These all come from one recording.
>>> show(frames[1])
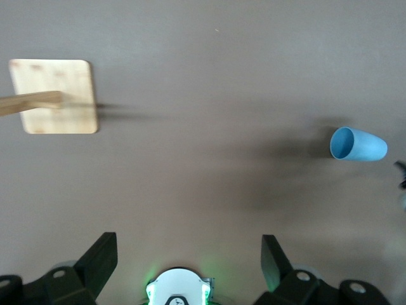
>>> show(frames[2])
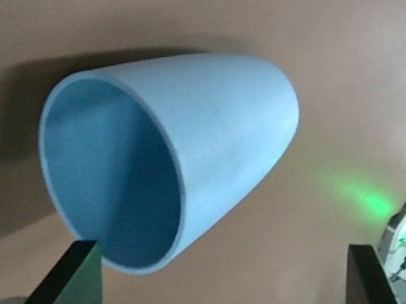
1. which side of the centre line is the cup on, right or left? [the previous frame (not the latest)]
Right.
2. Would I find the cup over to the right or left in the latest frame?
Left.
